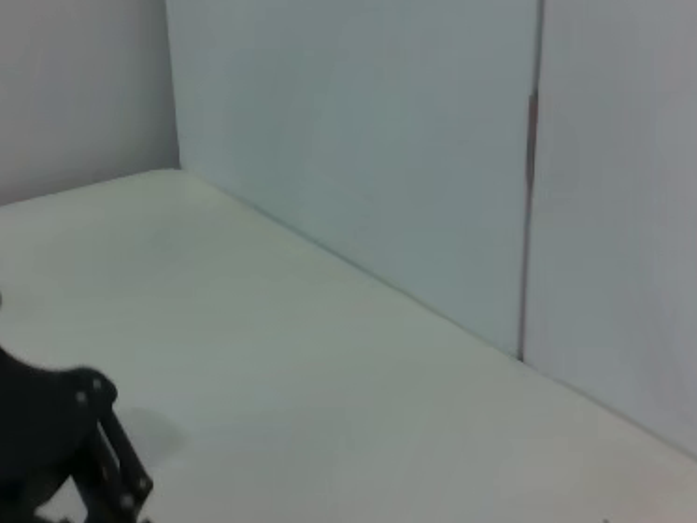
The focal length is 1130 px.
What's the z-distance of point [86, 55] from the camera (metres)?
Answer:
0.846 m
Which is at less depth: point [348, 139] or point [361, 430]?
Answer:
Point [361, 430]
Checking: how far is point [238, 415] from my camera right now (metres)?
Answer:
0.594 m
Which sits closer to the camera, point [587, 357] or point [126, 486], in this frame?
Answer:
Point [126, 486]
What's the depth to point [473, 96] (metres)?
Answer:
0.617 m
